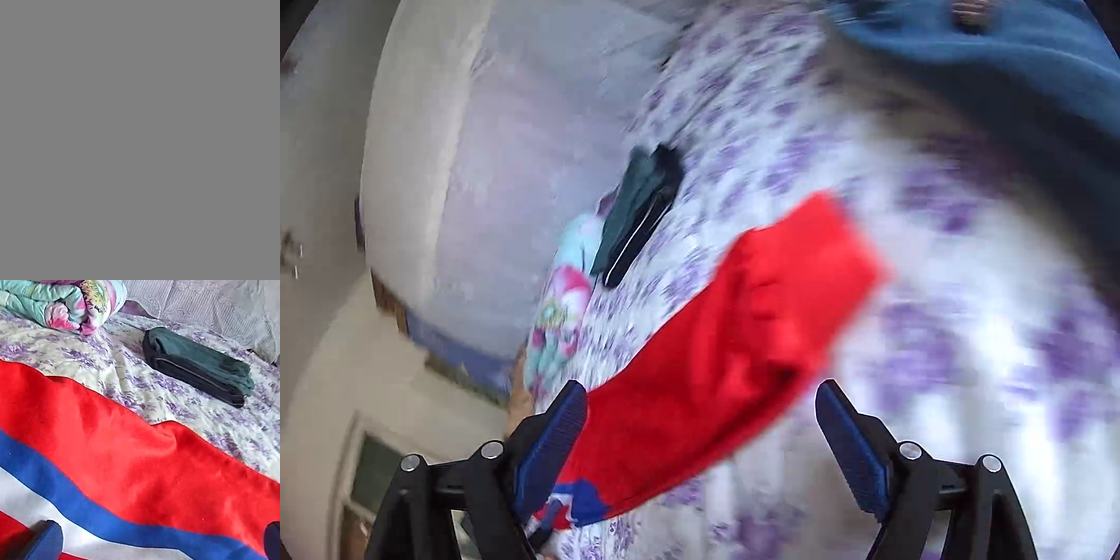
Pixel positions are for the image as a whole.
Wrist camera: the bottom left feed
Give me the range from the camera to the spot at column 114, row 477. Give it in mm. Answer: 160 mm
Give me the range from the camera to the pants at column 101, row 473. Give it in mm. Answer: 152 mm
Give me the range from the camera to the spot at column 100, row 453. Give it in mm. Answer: 158 mm
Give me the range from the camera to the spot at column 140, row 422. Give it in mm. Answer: 199 mm
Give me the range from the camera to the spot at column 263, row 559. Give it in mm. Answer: 150 mm
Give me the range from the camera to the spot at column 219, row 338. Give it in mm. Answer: 748 mm
